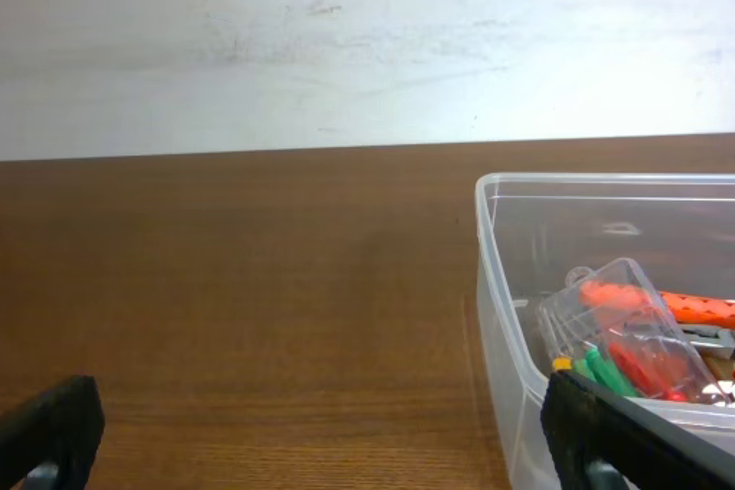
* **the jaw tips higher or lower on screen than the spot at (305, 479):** Higher
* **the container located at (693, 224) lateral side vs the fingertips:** Right
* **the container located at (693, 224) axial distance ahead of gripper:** 20.8cm
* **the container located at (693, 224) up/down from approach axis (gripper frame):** Down by 5.8cm
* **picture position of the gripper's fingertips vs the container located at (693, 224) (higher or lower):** Lower
